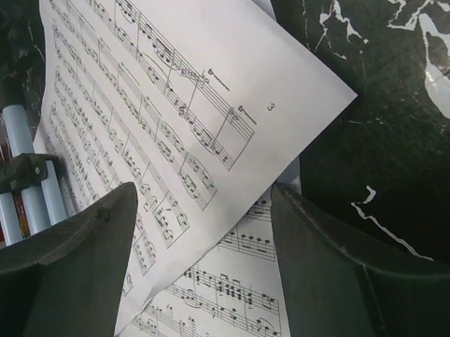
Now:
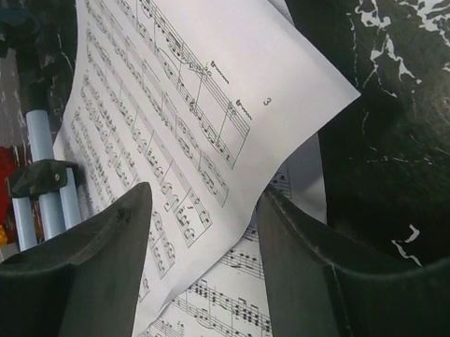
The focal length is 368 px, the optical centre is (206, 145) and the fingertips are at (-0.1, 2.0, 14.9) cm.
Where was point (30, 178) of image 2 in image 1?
[9, 173]
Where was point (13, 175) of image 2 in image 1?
out of view
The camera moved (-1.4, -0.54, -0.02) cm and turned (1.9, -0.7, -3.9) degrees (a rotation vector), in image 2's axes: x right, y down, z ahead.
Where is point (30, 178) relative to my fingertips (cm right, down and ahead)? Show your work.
Same point in image 1: (9, 173)
Lens distortion: small
Without the rotation = (9, 173) rotated by (-1.9, 0.7, 3.9) degrees = (12, 172)
Disparity in x = 12 - 30 = -18 px
Pixels from centre = 12 - 206 = -194 px
Depth = (focal length · move right - pixels from centre · move ahead) / disparity = (368 · (-1.4) - (-194) · (-0.02)) / (-18) = (-515.2 - 3.88) / (-18) = -519.08 / (-18) = 28.8 cm
Right of the camera ≈ -14.0 cm
Down from the camera ≈ 2.6 cm
Offset = (right, down, depth) - fingertips = (-14.0, 2.6, 28.8) - (-0.1, 2.0, 14.9) = (-13.9, 0.6, 13.9) cm
Is that point where the fingertips would close? no
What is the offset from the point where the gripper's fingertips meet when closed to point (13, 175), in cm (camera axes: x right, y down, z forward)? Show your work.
Same point in image 1: out of view, so can't triangulate
Depth by eye ≈ 30.5 cm
Right of the camera ≈ -16.2 cm
Down from the camera ≈ 2.5 cm
Offset = (right, down, depth) - fingertips = (-16.2, 2.5, 30.5) - (-0.1, 2.0, 14.9) = (-16.1, 0.5, 15.6) cm
Is that point where the fingertips would close? no
